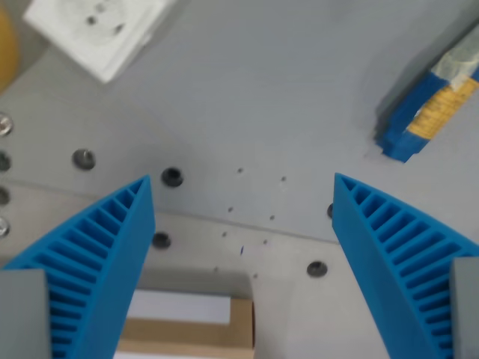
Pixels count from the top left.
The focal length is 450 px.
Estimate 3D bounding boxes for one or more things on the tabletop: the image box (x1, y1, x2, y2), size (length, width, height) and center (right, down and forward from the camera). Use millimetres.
blue taped object: [377, 71, 448, 162], [62, 28, 33], [121, -47, 327] mm

